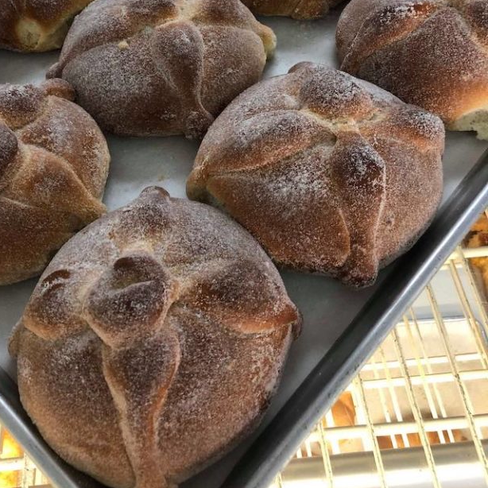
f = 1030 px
- Which is closer to where the photo was taken from, the round sugar-dusted bread roll at x=152, y=346 or pixel x=9, y=36?
- The round sugar-dusted bread roll at x=152, y=346
- How far is pixel x=389, y=79 from me, looking through this camera? Use millimeters.
- 545 mm
- Ranking pixel x=5, y=60 and pixel x=404, y=226 by distance from the camera, which comes out farther?
- Pixel x=5, y=60
- What is the true 3D distance from pixel x=404, y=226 to the round sugar-dusted bread roll at x=152, y=346? Use millimeters.
- 140 mm
